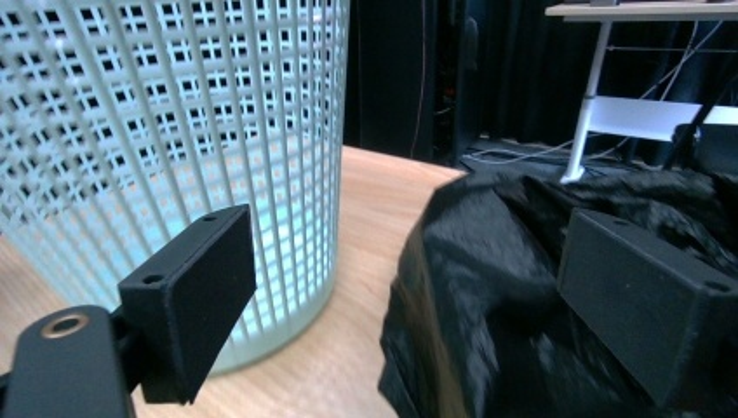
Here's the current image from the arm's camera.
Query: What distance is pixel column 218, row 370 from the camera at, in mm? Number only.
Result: 244
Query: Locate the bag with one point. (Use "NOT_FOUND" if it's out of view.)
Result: column 496, row 288
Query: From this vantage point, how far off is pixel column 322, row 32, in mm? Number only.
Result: 173
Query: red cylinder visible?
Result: No.
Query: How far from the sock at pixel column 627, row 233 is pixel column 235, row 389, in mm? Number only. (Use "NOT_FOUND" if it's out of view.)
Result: NOT_FOUND
